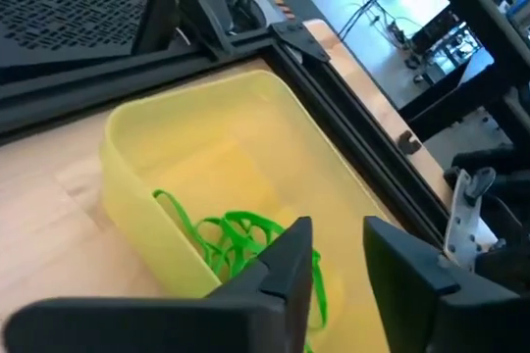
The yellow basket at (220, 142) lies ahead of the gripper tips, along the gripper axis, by 145 mm.
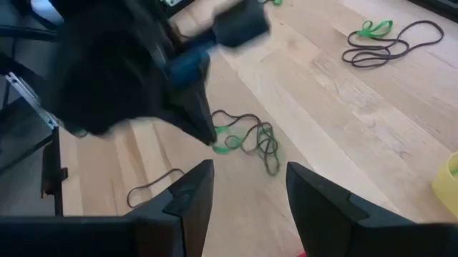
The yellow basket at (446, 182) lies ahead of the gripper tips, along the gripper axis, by 98 mm.
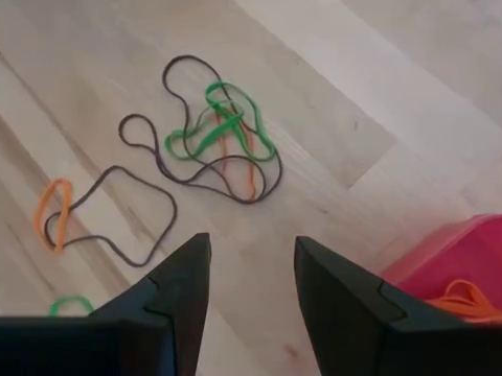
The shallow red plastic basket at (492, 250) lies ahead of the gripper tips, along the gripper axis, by 93 mm.
